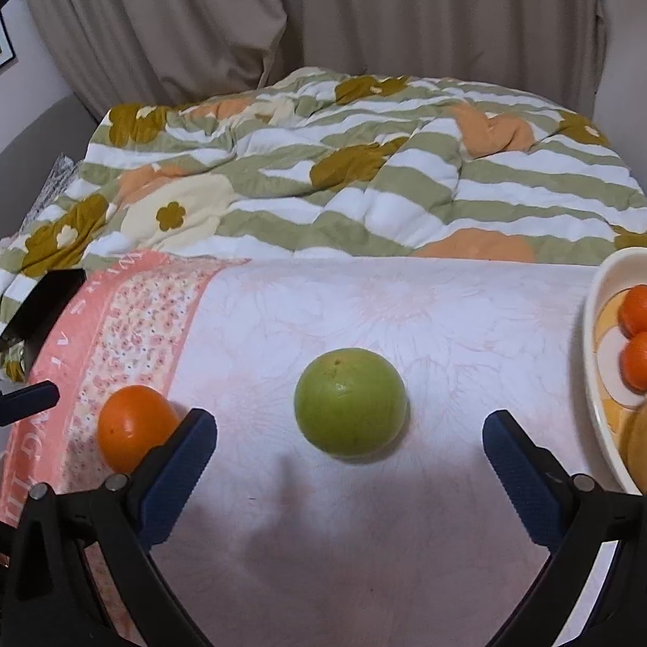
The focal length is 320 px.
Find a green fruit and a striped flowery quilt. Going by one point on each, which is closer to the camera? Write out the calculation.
Green fruit: pixel (350, 402), depth ≈ 13.0 cm
Striped flowery quilt: pixel (346, 176), depth ≈ 55.1 cm
Depths: 13.0 < 55.1
Answer: green fruit
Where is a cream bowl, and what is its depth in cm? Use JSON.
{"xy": [603, 291], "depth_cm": 16.2}
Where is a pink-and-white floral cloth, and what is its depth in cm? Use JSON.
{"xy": [398, 307], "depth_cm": 20.2}
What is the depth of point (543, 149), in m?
0.554
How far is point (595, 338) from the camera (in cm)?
16.3
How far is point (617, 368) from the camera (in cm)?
15.1
